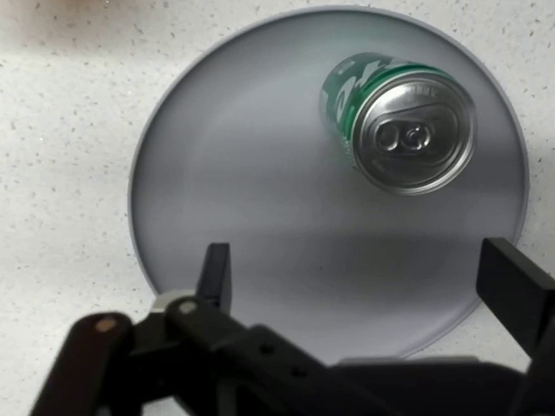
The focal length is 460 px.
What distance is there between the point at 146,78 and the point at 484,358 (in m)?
0.339

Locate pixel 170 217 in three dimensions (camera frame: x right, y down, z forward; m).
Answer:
(-0.073, 0.006, 0.313)

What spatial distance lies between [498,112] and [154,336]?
0.265m

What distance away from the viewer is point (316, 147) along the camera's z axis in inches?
11.94

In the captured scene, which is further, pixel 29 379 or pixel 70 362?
pixel 29 379

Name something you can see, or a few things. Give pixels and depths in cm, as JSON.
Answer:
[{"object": "plate", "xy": [239, 174], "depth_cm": 30.7}]

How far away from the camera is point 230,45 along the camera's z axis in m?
0.266

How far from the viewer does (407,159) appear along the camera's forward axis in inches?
7.89

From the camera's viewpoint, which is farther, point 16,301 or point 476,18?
point 16,301

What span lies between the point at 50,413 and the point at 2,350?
0.337 meters

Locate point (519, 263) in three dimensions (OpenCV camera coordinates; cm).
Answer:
(7.2, 1.7, 14.0)

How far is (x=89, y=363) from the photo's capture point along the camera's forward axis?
9.1 cm

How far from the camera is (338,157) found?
0.307 m

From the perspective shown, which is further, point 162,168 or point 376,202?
point 376,202

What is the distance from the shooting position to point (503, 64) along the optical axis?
29.2 cm

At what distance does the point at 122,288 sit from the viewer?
34.0cm

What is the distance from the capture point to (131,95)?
0.941ft

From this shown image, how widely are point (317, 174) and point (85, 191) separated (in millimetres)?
157
